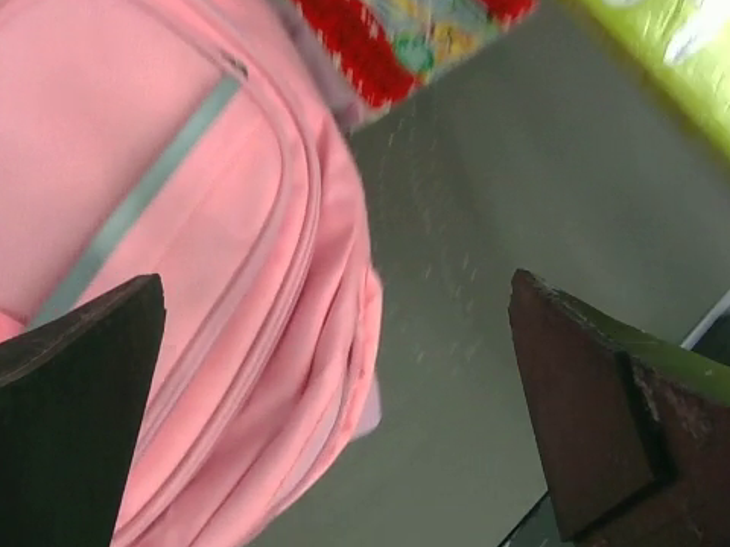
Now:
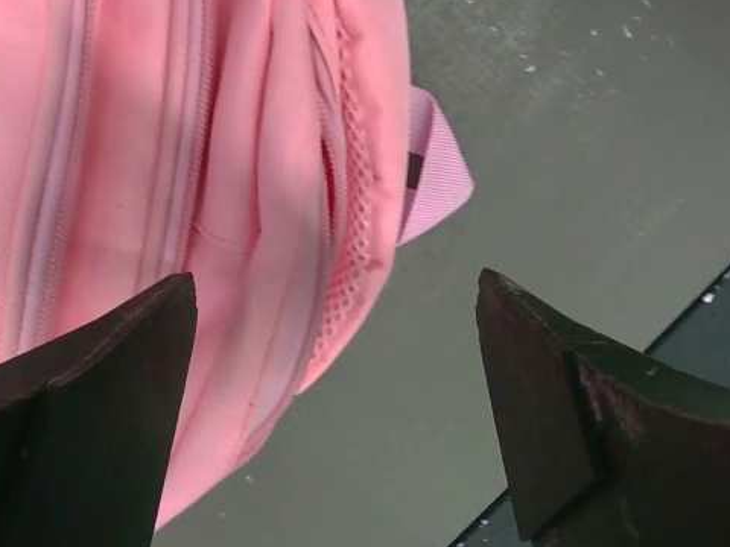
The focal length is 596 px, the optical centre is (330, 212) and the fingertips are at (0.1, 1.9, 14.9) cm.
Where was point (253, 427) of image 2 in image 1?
[279, 497]
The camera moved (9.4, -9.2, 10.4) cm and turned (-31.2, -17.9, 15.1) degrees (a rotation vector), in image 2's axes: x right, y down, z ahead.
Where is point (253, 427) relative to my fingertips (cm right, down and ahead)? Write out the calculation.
In image 1: (279, 497)
Lens distortion: small
Corrected for the turn = (279, 497) rotated by (31.2, 17.9, -15.1) degrees = (496, 136)
Disparity in y = 136 - 427 = -291 px
Pixels from centre = 136 - 212 = -76 px
Depth = (focal length × move down - pixels from centre × move ahead) / disparity = (596 × (-9.2) - (-76) × 10.4) / (-291) = (-5483.2 - (-790.4)) / (-291) = -4692.8 / (-291) = 16.1 cm
Right of the camera = (x - centre x) × depth / focal length = (253 - 330) × 16.1 / 596 = -2.1 cm
Down from the camera = (y - centre y) × depth / focal length = (427 - 212) × 16.1 / 596 = 5.8 cm
From the fingertips = (right, down, depth) - fingertips = (-2.1, 5.8, 16.1) - (0.1, 1.9, 14.9) = (-2.2, 3.9, 1.2) cm
Is that point where the fingertips would close? no
